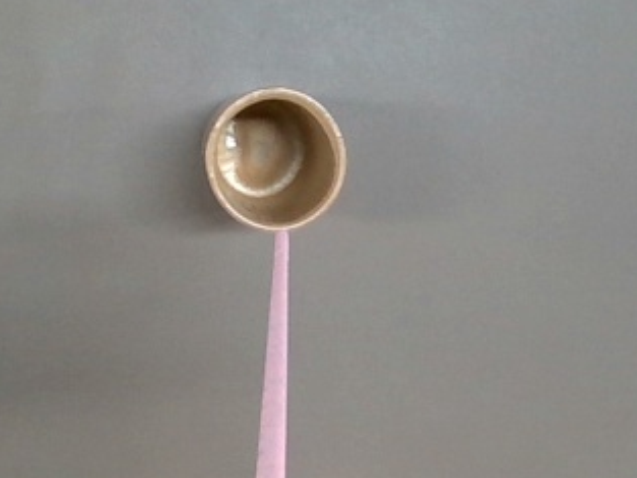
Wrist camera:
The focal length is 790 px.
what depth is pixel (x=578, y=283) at ~64.1 cm.
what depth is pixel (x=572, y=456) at ~66.8 cm.
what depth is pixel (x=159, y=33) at ~56.3 cm.
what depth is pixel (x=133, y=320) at ~59.2 cm.
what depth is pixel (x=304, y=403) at ~62.3 cm.
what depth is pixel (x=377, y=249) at ~61.1 cm.
